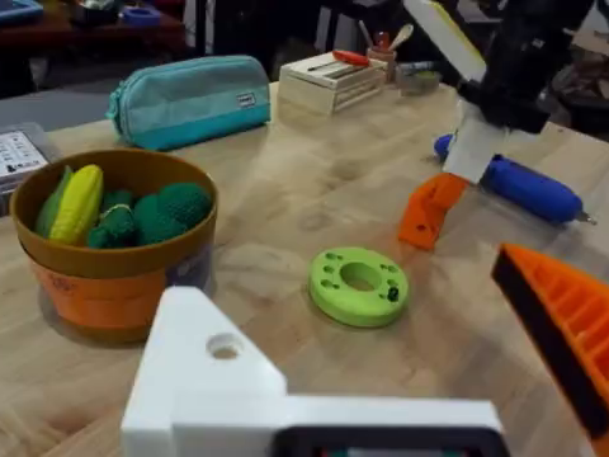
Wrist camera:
Out of the spot at pixel <217, 46> and the spot at pixel <70, 382>, closest to the camera is the spot at pixel <70, 382>.
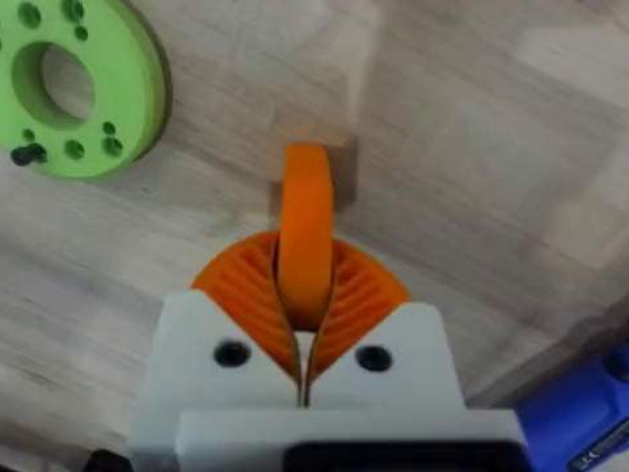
Out of the spot at pixel <182, 62> and the spot at pixel <573, 247>, closest to the camera is the spot at pixel <182, 62>.
